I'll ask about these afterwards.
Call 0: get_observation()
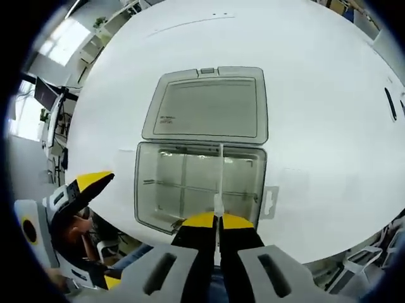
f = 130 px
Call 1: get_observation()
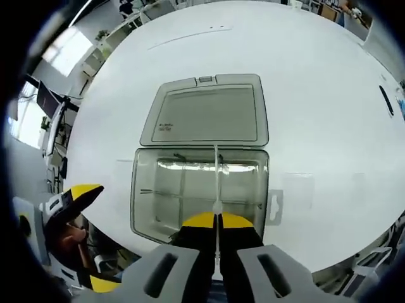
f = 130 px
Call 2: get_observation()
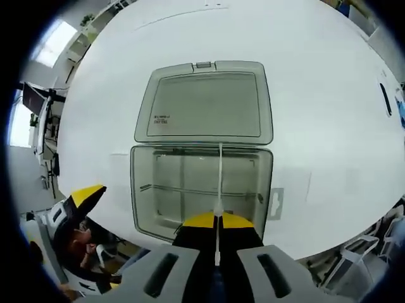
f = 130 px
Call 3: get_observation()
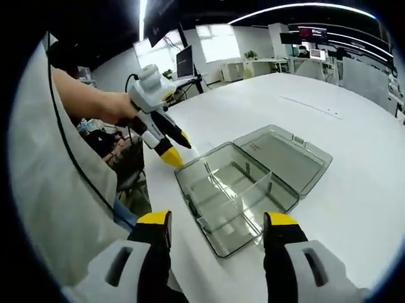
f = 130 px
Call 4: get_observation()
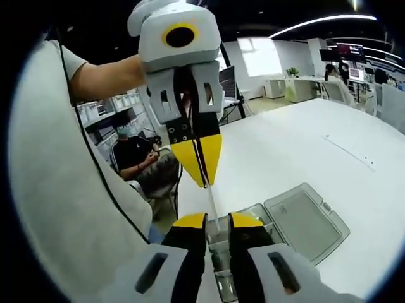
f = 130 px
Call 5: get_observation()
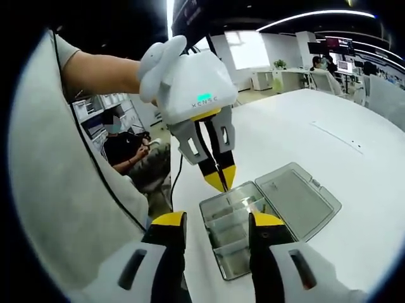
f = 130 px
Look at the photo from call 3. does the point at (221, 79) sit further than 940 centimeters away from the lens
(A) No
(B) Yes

A

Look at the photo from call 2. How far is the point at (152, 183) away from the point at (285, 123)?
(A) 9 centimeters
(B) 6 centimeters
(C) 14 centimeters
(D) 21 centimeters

D

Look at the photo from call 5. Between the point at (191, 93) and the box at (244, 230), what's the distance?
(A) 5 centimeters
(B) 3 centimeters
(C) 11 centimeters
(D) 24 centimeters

D

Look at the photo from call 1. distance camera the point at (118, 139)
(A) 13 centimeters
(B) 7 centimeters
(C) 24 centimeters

C

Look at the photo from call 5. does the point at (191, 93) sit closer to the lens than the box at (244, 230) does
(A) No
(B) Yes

B

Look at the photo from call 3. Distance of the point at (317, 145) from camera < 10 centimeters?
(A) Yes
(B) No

B

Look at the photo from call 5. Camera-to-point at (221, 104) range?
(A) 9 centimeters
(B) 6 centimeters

A

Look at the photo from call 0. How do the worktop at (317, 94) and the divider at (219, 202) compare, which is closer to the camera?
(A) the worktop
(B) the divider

B

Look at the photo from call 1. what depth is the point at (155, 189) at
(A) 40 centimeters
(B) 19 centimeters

B

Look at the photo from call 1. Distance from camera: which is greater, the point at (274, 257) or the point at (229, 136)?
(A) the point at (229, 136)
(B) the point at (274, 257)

A

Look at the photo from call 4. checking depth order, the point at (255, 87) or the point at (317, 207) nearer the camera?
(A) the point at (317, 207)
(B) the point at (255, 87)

A

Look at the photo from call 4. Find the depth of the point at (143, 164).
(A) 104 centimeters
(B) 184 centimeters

A

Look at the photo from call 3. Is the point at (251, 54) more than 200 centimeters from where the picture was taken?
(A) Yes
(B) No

A

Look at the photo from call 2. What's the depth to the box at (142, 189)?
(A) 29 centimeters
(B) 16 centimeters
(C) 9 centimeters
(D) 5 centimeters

B

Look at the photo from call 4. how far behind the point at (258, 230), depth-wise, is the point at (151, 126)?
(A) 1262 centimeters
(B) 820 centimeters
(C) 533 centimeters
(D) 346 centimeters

D

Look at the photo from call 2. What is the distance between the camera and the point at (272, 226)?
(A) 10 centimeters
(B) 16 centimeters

B

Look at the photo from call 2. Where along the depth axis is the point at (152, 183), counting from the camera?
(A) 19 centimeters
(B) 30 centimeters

A

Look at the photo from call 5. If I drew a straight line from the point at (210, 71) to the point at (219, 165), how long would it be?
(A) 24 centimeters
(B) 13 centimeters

B

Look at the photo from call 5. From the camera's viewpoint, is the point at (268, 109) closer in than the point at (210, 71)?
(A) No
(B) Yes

A

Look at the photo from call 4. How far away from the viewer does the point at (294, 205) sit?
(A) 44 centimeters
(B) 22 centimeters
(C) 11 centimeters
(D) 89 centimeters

B

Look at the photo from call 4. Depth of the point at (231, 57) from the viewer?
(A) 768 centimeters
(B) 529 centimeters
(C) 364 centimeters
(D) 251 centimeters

C

